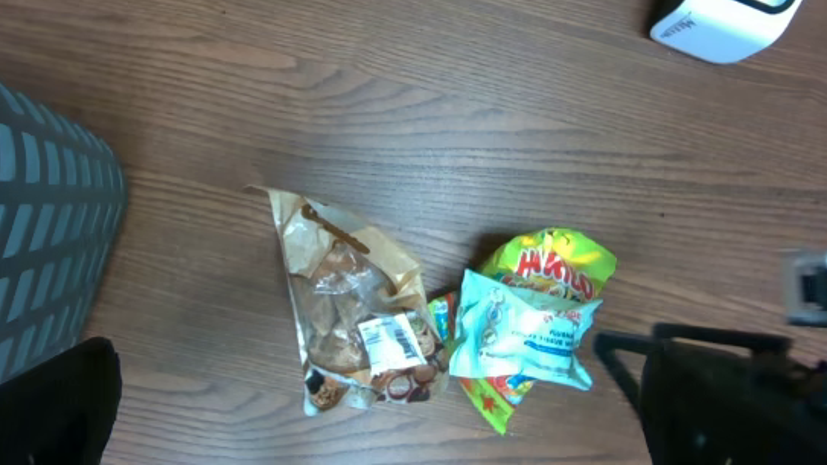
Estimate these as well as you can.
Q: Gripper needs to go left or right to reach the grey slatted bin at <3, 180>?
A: Left.
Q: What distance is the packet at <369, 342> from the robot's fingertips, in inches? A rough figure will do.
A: 12 inches.
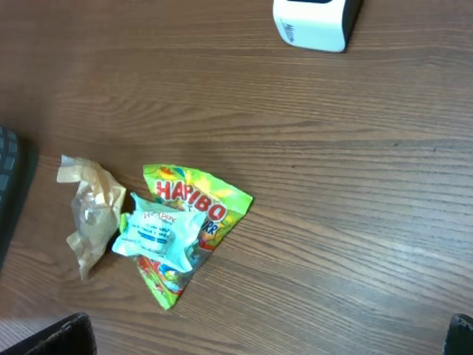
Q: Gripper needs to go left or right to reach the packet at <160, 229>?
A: Left.
